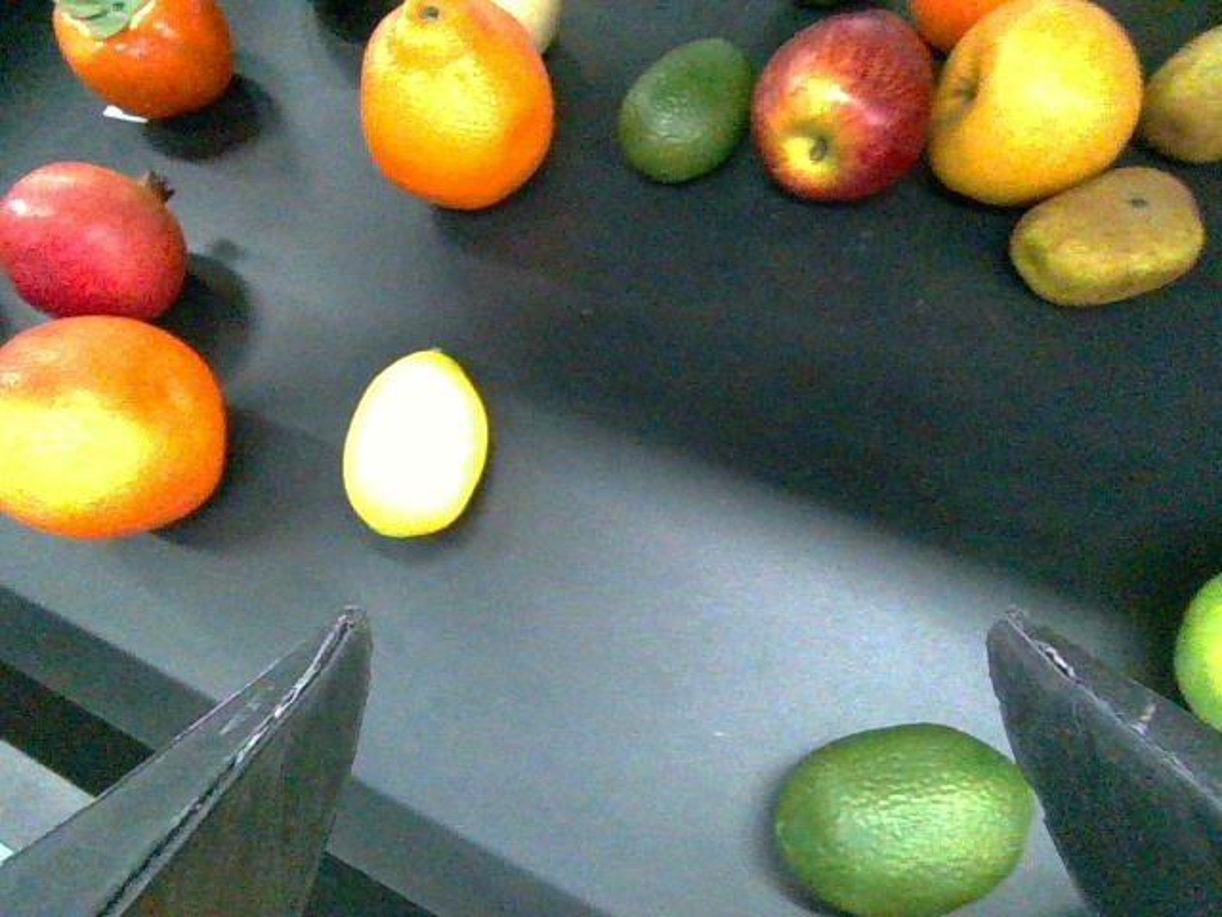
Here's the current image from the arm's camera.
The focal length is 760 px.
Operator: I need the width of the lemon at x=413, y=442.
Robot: Around 5.8 cm, I'd say.
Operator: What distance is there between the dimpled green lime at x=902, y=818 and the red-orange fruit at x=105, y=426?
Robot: Estimated: 31.1 cm.
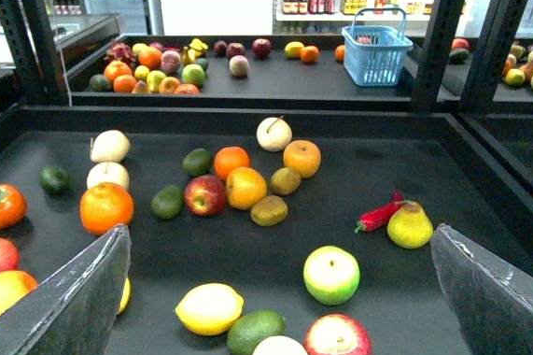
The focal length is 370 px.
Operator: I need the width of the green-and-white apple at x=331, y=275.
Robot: Around 8.4 cm, I'd say.
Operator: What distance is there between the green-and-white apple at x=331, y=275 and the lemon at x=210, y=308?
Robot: Estimated: 17.9 cm.
